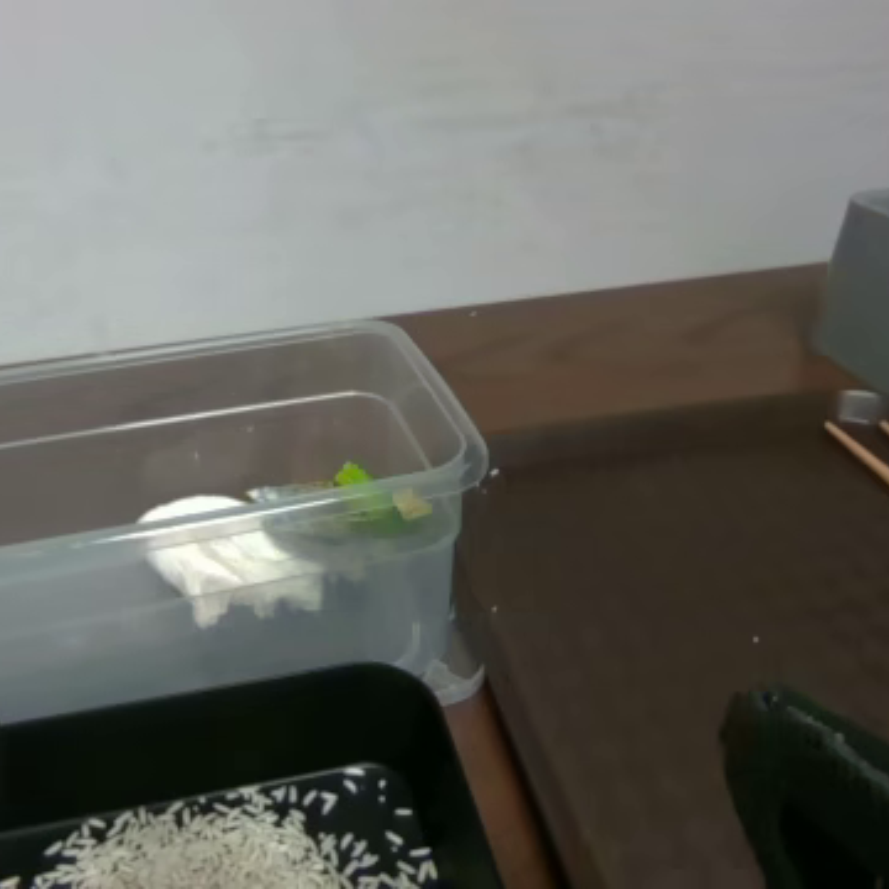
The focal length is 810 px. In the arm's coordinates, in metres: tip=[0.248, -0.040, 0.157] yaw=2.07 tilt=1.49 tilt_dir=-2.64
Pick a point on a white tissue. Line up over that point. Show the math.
White tissue: at (240, 569)
Spot straight below the gripper: below the image
Error right in the image ~ -0.041 m
Error up in the image ~ 0.138 m
Image right, in the arm's axes = (cos(yaw), sin(yaw)) = (cos(2.07), sin(2.07)) = (-0.479, 0.878)
Image up, in the arm's axes = (-sin(yaw), cos(yaw)) = (-0.878, -0.479)
Move = error right * image right + error up * image up = -0.041 * (-0.479, 0.878) + 0.138 * (-0.878, -0.479) = (-0.102, -0.102) m
Target = tip + move = (0.248, -0.040) + (-0.102, -0.102) = (0.146, -0.142) m
Distance to move = sqrt((-0.102)**2 + (-0.102)**2) = 0.144 m
Lined up before moving (within 0.02 m)? 0.144 >= 0.02, so no
